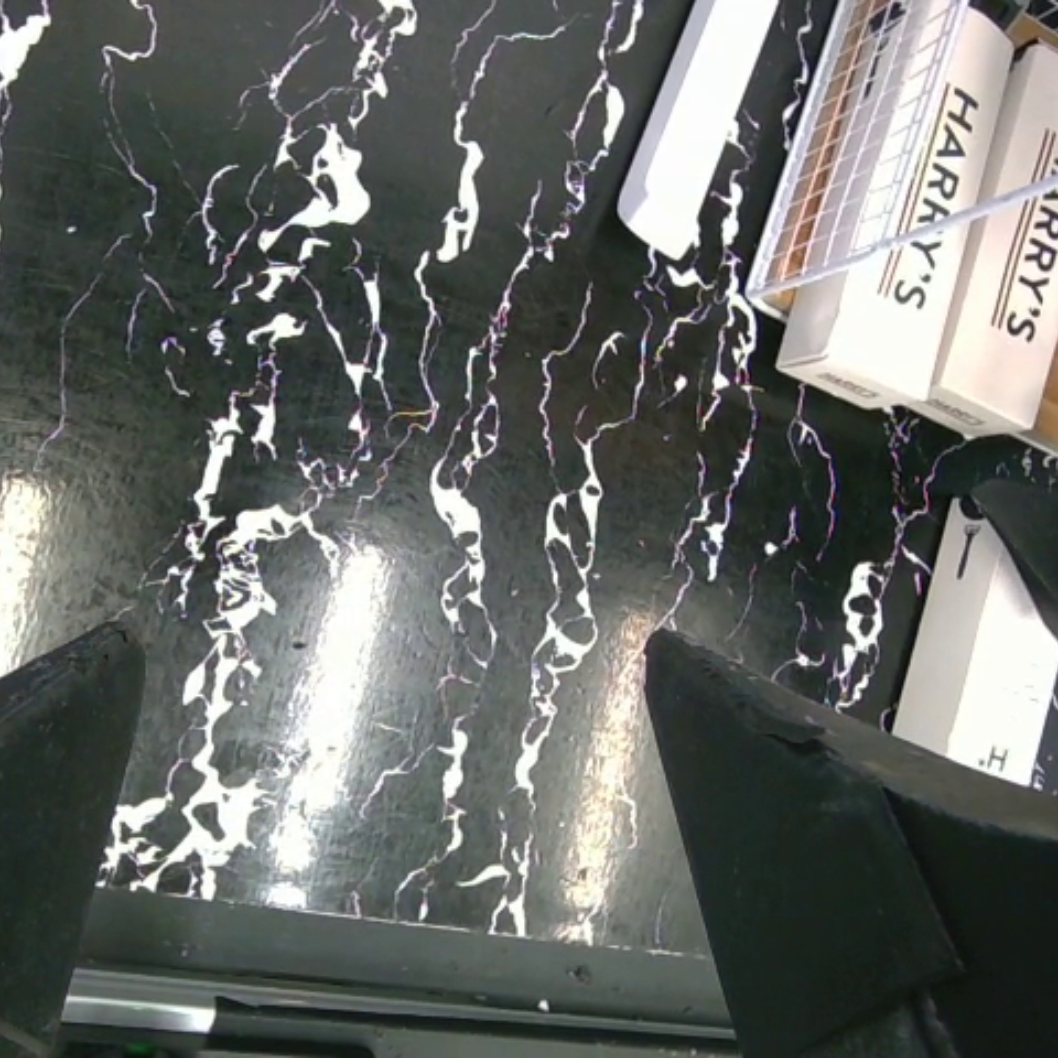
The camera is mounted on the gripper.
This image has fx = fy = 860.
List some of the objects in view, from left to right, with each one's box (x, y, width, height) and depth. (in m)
1. white rectangular box: [617, 0, 161, 260], 0.361 m
2. white rectangular box: [778, 11, 236, 397], 0.358 m

